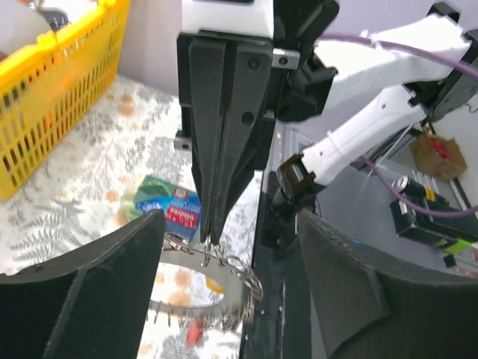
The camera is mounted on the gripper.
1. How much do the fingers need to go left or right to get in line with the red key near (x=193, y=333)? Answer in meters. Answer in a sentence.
My estimate is 0.058m left.
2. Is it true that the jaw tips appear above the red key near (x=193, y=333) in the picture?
Yes.
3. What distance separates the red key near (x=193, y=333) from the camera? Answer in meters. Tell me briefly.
0.437m from the camera.
